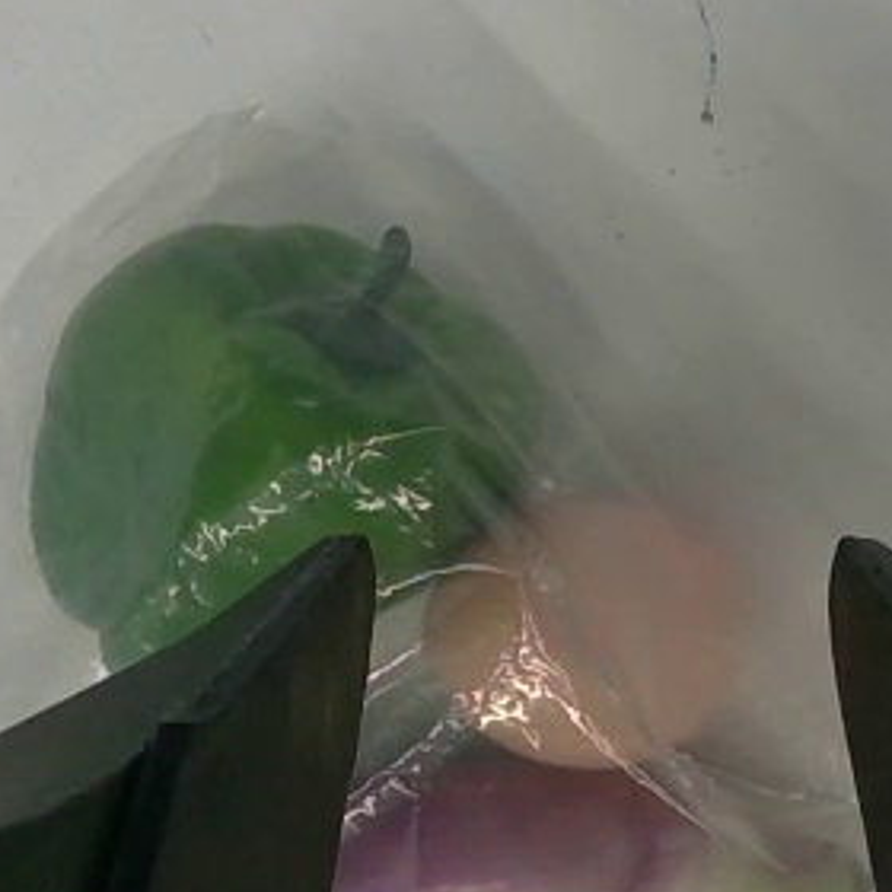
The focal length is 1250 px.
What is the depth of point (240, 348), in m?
0.19
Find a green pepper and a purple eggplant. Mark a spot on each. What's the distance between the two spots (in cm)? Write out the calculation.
Green pepper: at (262, 393), depth ≈ 18.8 cm
Purple eggplant: at (511, 858), depth ≈ 20.8 cm
Gap in the image plane ≈ 8.5 cm
Depth gap = 20.8 − 18.8 = 2.0 cm
Total distance = √(gap in the image plane² + depth gap²) = √(8.5² + 2.0²) = 8.7 cm
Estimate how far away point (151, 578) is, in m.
0.19
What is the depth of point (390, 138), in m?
0.26
